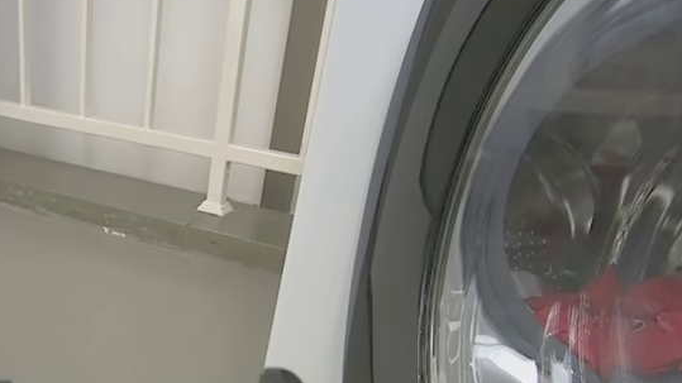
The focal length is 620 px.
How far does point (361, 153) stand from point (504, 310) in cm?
16.5

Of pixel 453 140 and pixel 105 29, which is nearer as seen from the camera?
pixel 453 140

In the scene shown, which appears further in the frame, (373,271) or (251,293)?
(251,293)

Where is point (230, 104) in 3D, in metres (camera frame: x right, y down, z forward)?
(-0.194, -0.157, 1.128)

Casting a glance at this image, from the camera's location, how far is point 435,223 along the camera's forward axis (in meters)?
0.477

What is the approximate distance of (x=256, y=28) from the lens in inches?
43.84

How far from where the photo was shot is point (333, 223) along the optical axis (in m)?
0.495

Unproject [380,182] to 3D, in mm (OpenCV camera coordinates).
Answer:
(25, -5, 457)

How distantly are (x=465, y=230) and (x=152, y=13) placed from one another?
0.822m

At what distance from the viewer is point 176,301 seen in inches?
41.14

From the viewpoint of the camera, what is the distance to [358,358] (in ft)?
1.655

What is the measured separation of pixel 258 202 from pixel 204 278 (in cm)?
21.1

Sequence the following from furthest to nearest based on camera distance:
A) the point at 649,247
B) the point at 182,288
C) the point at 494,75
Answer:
the point at 182,288 → the point at 649,247 → the point at 494,75

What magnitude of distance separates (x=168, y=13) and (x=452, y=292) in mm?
833

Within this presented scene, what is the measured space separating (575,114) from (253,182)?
0.830 meters

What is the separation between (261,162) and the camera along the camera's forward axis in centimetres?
117.2

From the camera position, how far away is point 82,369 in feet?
2.637

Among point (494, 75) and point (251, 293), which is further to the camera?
point (251, 293)

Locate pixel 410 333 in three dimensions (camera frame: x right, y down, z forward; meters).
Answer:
(0.051, 0.107, 0.487)

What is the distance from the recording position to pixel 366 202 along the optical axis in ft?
1.529

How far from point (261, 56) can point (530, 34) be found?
0.746 meters

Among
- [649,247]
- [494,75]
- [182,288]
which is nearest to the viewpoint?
[494,75]

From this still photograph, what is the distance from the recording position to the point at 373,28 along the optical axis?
45.4cm
